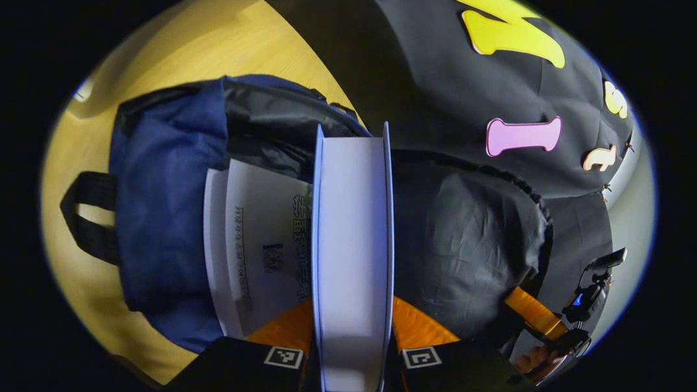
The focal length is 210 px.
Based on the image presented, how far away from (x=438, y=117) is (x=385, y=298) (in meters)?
0.519

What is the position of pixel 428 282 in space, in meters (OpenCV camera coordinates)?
(0.076, 0.092, 0.167)

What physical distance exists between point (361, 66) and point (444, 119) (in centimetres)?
26.1

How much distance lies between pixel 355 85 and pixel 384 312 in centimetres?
51.1

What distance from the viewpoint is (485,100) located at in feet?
1.183

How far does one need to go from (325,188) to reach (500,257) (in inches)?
7.94

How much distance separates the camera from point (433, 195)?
18.3 cm

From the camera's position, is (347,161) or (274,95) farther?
(274,95)

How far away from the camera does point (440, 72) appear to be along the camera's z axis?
13.58 inches

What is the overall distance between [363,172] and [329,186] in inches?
0.79

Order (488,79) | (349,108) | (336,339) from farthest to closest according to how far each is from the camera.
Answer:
(349,108) → (488,79) → (336,339)

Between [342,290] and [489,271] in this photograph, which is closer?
[342,290]

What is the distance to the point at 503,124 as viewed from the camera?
40.0cm

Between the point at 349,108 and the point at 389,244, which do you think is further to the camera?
the point at 349,108

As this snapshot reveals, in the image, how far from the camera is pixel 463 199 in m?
0.183

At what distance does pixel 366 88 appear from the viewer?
436mm

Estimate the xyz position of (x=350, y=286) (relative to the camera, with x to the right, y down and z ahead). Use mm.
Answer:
(1, 52, 94)

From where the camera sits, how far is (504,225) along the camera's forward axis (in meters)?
0.173

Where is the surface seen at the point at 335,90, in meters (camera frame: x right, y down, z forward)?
(-0.033, -0.285, 0.426)

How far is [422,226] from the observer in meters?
0.178

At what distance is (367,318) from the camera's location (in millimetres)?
88

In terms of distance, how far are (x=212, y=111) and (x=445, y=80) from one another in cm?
46.0

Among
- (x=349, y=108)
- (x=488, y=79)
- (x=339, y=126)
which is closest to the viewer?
(x=339, y=126)
